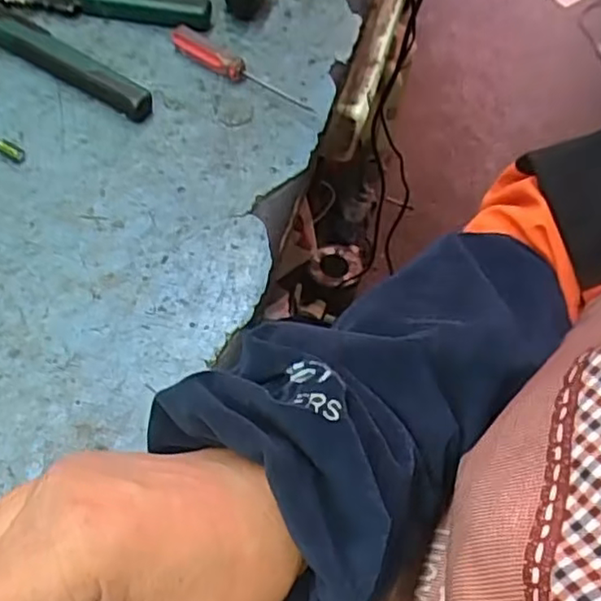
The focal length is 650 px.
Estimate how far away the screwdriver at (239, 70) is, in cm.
42.1
